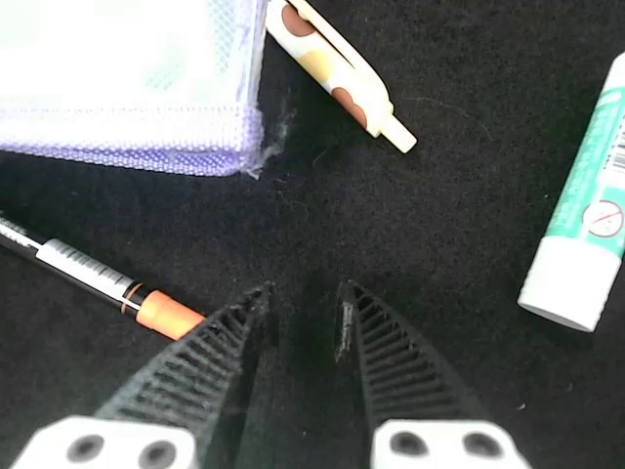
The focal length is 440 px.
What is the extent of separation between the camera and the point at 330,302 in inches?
5.61

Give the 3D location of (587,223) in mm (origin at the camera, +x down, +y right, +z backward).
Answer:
(-2, 81, -128)

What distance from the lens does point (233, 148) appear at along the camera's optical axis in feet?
0.337

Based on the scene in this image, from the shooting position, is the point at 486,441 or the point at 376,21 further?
the point at 376,21

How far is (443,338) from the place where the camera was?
0.461 ft

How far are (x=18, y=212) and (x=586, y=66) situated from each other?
0.194 m

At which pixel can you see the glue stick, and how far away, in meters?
(586, 225), 0.128 meters

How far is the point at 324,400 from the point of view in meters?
0.140

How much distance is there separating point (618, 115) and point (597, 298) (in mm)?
55

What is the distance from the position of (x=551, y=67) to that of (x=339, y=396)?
0.417 feet

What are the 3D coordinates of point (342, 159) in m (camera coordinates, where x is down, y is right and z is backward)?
(-0.023, 0.012, -0.145)

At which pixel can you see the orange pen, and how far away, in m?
(99,278), 0.135 m

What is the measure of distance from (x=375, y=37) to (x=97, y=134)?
0.093 m

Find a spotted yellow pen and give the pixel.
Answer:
(337, 82)

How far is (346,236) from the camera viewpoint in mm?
144

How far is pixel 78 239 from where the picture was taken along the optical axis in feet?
0.478

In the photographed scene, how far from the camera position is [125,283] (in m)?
0.135

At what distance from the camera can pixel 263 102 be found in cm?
14.8
